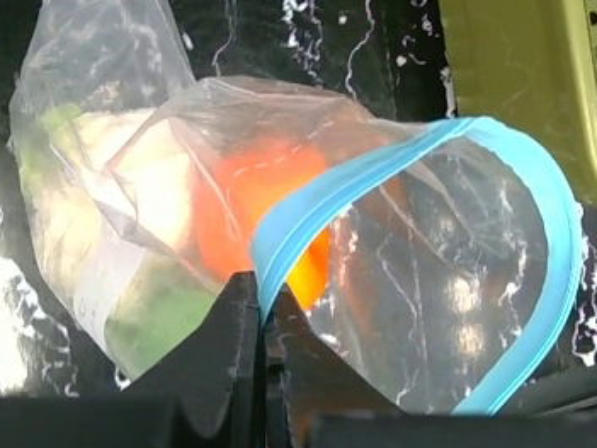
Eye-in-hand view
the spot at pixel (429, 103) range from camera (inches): 18.0
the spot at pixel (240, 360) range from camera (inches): 3.8
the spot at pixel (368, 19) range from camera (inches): 17.1
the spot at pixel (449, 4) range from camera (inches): 16.1
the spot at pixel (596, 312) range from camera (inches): 20.7
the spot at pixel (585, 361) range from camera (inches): 20.8
